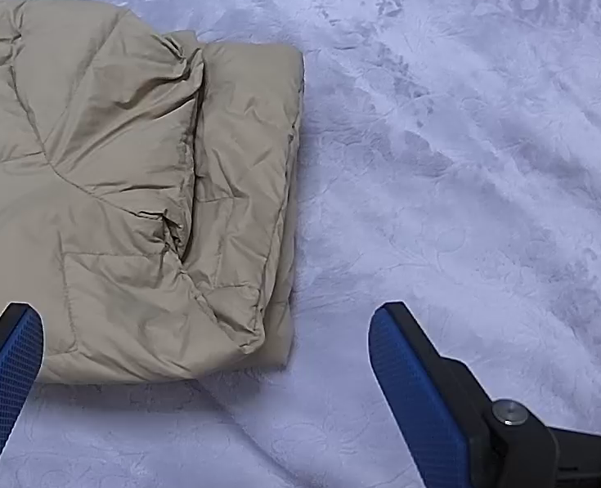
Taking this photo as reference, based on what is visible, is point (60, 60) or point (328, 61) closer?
point (60, 60)

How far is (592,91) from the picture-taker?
0.43m

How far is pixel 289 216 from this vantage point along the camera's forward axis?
0.34 m

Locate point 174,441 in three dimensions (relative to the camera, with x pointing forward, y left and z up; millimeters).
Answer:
(309, 78, -133)

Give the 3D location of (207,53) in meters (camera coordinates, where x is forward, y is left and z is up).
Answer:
(0.334, 0.064, 0.135)

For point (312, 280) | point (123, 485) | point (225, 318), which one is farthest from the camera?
point (312, 280)

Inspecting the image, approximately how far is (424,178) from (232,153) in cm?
17.4

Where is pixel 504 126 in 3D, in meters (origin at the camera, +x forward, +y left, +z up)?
(0.420, -0.188, 0.099)

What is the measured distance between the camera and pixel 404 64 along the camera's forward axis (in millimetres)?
435

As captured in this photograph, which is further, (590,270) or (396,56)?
(396,56)

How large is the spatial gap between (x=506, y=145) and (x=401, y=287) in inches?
6.73

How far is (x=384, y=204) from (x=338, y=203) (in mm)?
37

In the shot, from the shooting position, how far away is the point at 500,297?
359mm

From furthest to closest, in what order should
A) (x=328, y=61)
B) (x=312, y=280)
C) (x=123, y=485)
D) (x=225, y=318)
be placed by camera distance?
(x=328, y=61) → (x=312, y=280) → (x=123, y=485) → (x=225, y=318)

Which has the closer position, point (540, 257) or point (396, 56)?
point (540, 257)

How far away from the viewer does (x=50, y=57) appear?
0.29 meters

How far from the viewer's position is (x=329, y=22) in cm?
44.6

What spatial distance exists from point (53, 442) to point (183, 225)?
0.18 meters

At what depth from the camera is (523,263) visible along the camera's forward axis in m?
0.37

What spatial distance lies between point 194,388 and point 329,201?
170 millimetres

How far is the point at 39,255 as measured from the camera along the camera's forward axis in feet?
0.80

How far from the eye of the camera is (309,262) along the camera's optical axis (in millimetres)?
360

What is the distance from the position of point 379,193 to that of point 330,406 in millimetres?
167
